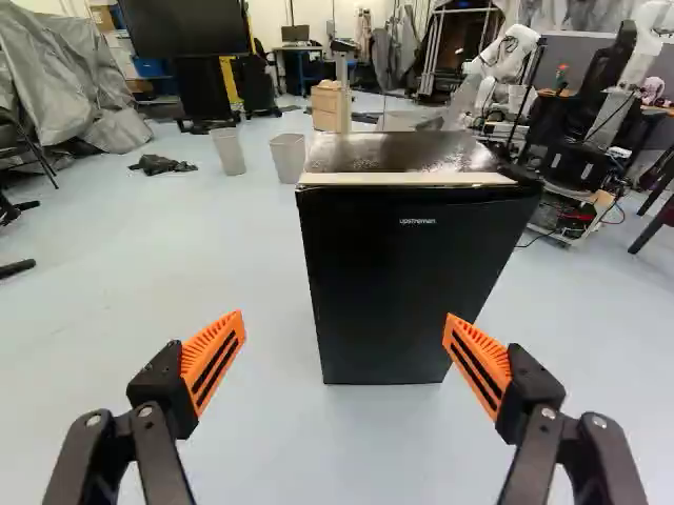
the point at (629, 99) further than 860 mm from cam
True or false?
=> true
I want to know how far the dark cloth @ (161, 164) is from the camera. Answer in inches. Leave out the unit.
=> 102
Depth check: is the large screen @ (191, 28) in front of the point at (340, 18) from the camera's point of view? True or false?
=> true
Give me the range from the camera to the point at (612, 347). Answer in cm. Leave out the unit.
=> 108
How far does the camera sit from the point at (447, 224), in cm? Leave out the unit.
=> 50
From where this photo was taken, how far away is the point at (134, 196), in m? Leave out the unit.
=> 2.22
